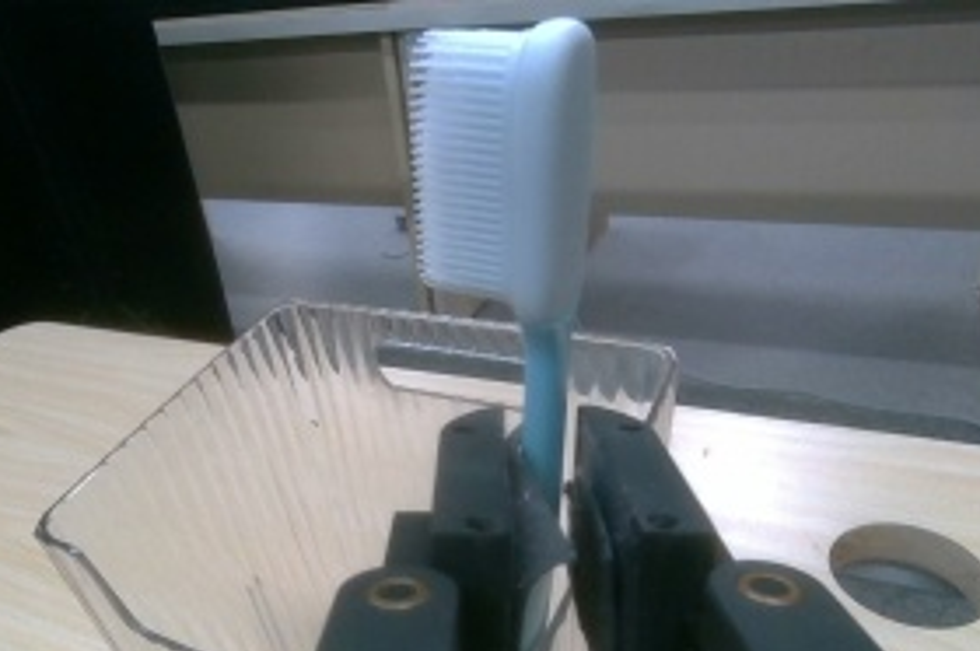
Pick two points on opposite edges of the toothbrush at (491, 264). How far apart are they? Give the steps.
Real size ≈ 1.9 cm
Endpoints: (421, 264), (582, 264)
Size in pixels = 582 − 421 = 161 px
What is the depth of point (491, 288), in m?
0.09
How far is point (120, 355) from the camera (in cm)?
46.7
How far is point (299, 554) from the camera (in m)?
0.22
